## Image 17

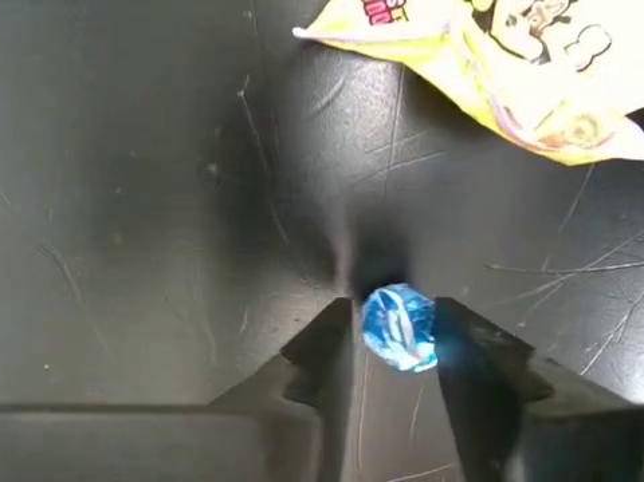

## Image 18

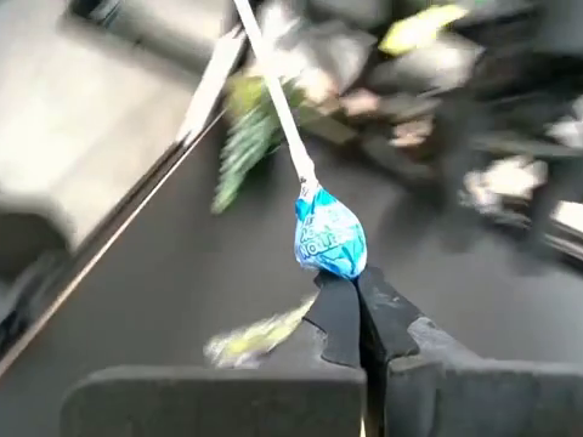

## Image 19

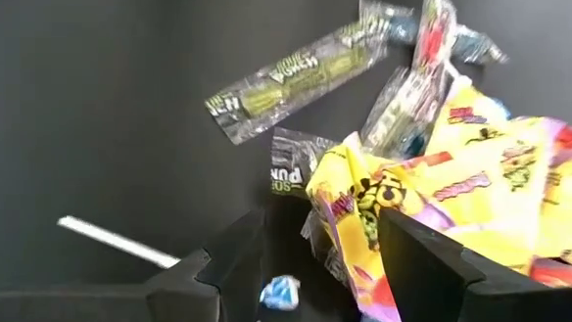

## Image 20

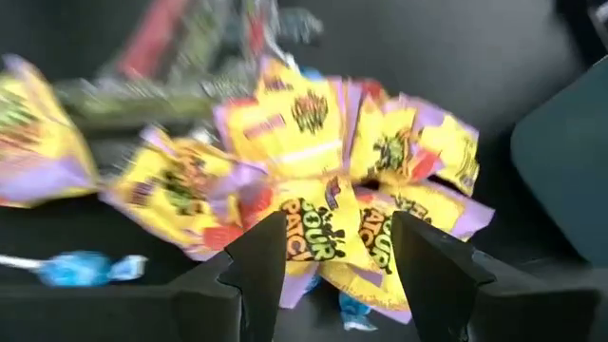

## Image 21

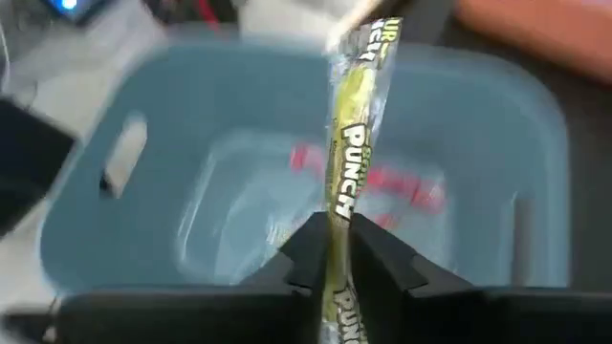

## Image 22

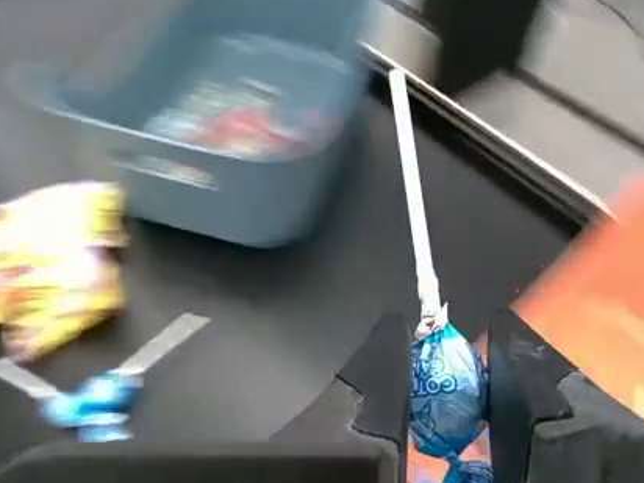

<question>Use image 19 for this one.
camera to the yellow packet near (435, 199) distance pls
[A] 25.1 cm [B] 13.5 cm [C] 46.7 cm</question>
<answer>B</answer>
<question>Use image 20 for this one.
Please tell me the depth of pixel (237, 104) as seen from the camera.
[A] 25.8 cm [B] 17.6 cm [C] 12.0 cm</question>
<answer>B</answer>
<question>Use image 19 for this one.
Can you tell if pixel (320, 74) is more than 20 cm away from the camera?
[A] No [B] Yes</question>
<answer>A</answer>
